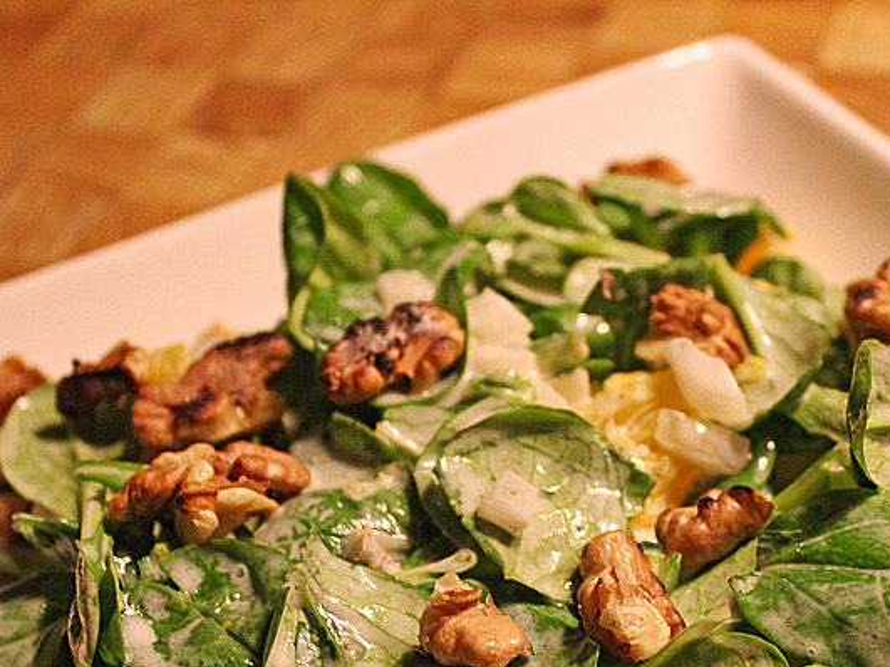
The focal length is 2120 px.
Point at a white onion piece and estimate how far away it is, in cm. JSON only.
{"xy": [703, 443], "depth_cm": 31.6}
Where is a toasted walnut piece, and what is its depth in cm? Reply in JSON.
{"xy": [210, 488], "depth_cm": 30.6}
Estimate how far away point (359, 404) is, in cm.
32.8
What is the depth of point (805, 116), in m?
0.41
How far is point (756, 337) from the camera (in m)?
0.33
